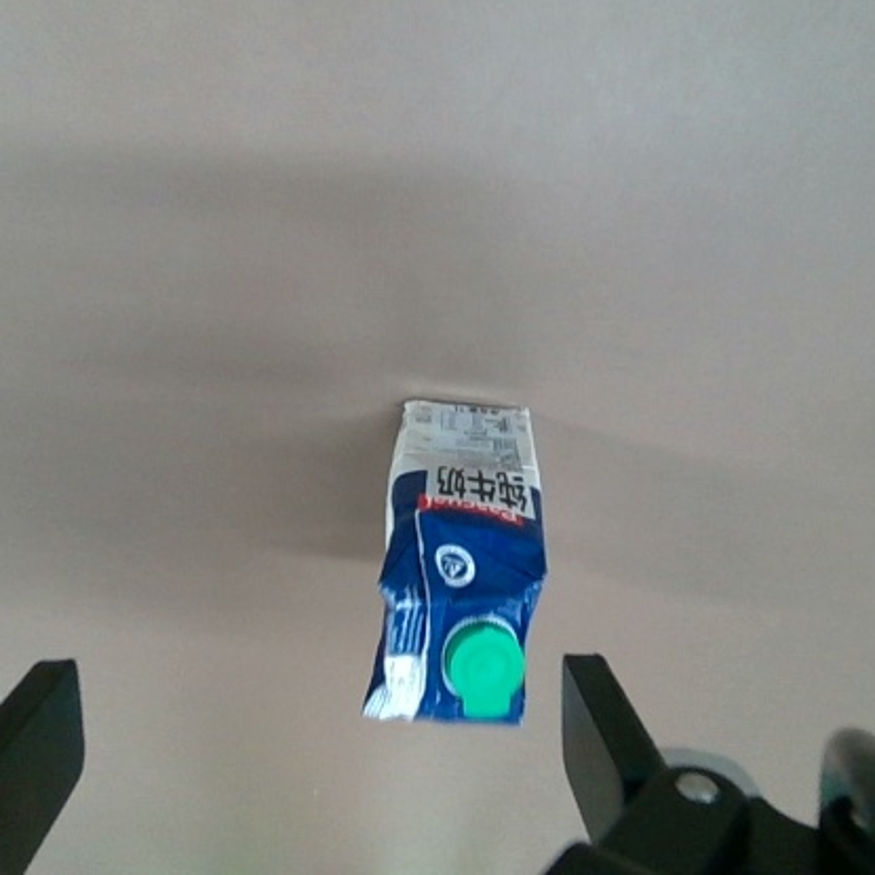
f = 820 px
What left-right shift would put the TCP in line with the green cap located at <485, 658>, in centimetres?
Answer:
Roughly 5 centimetres to the right for the green cap located at <485, 658>.
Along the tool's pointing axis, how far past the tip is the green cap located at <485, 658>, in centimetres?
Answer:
About 14 centimetres.
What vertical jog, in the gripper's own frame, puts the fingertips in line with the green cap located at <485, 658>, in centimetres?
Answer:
The TCP, moving up or down in the end effector's frame to center on the green cap located at <485, 658>, needs to go 7 centimetres down.
